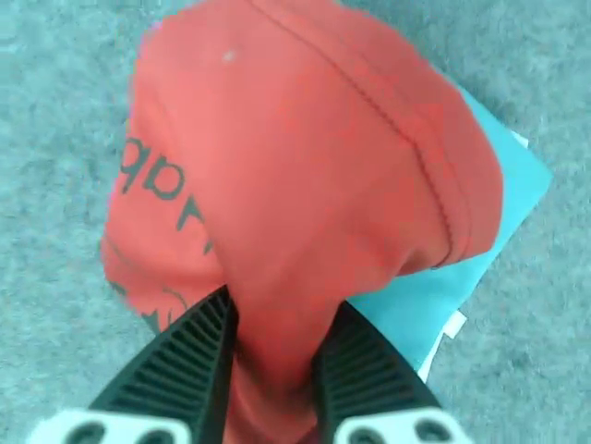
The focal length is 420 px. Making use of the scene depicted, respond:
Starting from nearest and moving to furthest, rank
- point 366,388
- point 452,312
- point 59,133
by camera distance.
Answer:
1. point 366,388
2. point 452,312
3. point 59,133

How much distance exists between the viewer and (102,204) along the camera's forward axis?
0.280 meters

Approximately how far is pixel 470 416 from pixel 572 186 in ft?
0.601

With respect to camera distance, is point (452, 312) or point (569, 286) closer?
point (452, 312)

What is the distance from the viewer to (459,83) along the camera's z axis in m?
0.299

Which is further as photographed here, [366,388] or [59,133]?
[59,133]

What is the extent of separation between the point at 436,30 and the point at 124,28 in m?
0.216

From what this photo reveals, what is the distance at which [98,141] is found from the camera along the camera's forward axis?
0.279 m

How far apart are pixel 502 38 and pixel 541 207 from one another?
0.126m

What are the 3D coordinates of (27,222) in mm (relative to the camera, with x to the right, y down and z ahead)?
(-184, 0, 278)

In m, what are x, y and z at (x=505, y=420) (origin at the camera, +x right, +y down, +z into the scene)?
(0.145, 0.143, 0.302)

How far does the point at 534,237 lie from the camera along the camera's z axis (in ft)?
1.002

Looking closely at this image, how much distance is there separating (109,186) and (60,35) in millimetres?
105

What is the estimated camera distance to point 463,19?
0.301m

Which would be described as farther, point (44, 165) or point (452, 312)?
point (44, 165)

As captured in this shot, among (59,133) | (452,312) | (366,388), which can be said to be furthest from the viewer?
(59,133)

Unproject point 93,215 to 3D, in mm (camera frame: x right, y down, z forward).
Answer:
(-140, -4, 279)

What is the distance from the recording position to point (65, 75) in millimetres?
277

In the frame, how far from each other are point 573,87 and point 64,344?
405mm

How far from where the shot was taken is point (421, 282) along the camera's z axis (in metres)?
0.215

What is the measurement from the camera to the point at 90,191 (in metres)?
0.279

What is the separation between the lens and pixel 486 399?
0.987 ft

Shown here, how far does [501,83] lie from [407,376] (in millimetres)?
280
